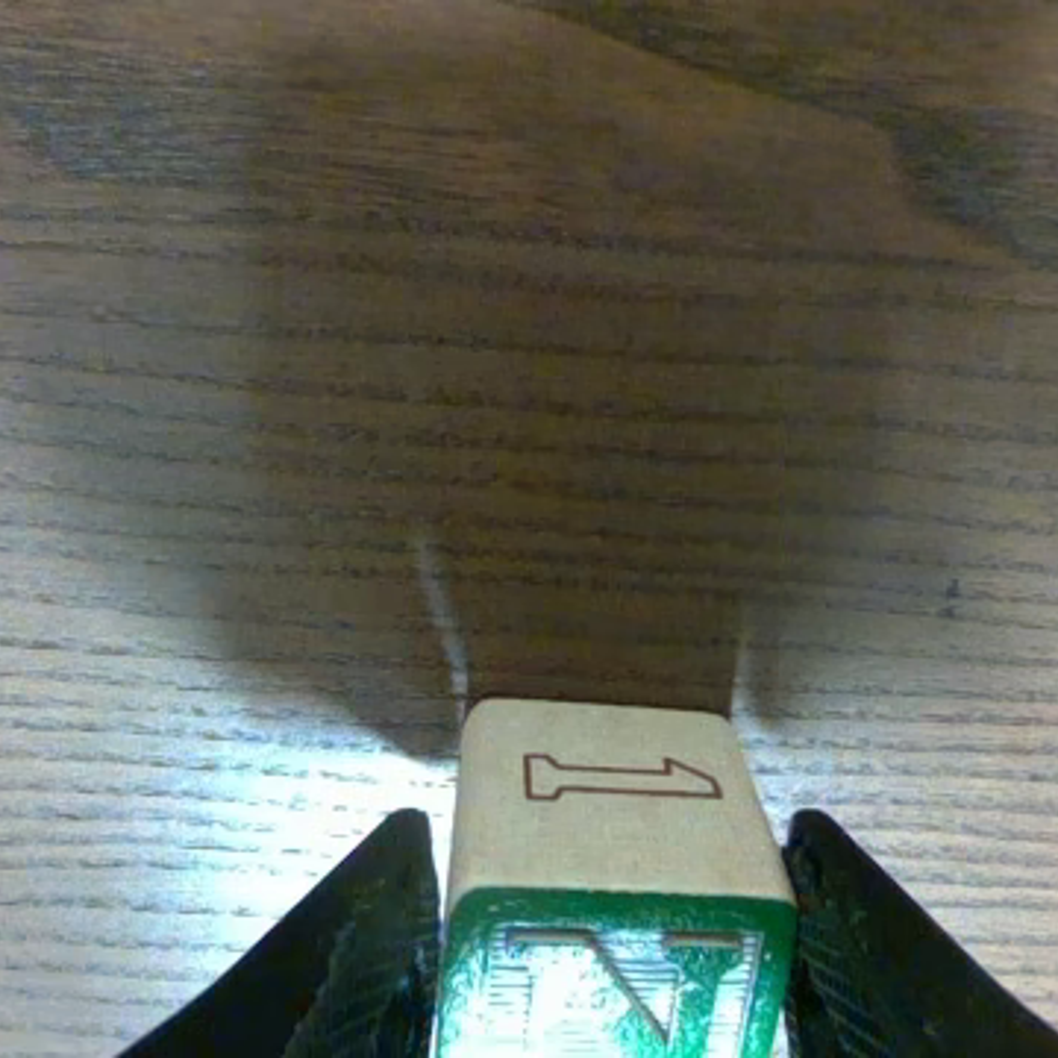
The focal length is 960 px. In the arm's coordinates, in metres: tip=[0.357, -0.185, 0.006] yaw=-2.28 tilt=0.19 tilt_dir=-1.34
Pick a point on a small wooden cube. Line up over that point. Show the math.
Small wooden cube: pixel (621, 894)
Going straight down, the gripper lands at: (588, 867)
Gap right in the image ≈ 0.002 m
Gap up in the image ≈ 0.011 m, after correcting for the viewing angle (in raw pixels, the point is below the landing spot)
Image right, in the arm's axes = (cos(yaw), sin(yaw)) = (cos(-2.28), sin(-2.28)) = (-0.651, -0.759)
Image up, in the arm's axes = (-sin(yaw), cos(yaw)) = (0.759, -0.651)
Move = gap right × image right + gap up × image up = 0.002 × (-0.651, -0.759) + 0.011 × (0.759, -0.651) = (0.007, -0.009) m
Goal = tip + move = (0.357, -0.185) + (0.007, -0.009) = (0.364, -0.194) m
Distance to move = √(0.007² + (-0.009)²) = 0.011 m
Lined up to begin with (within 0.02 m)? 0.011 < 0.02, so yes
